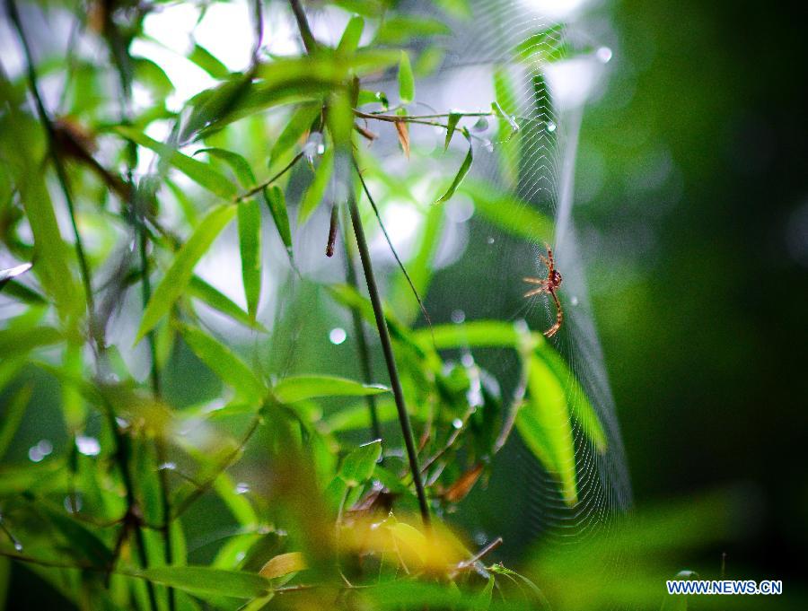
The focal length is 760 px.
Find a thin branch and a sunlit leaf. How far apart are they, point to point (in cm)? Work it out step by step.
Thin branch: at (389, 358), depth ~ 26.4 cm
Sunlit leaf: at (207, 580), depth ~ 26.7 cm
Offset in the image plane ~ 10.1 cm
Depth offset = 26.7 - 26.4 = 0.3 cm
Total distance = sqrt(offset in the image plane**2 + depth offset**2) = sqrt(10.1**2 + 0.3**2) = 10.1 cm
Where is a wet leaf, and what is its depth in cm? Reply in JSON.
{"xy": [184, 267], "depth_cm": 28.5}
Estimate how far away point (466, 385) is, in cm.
37.5
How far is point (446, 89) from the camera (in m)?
0.405
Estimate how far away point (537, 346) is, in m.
0.388
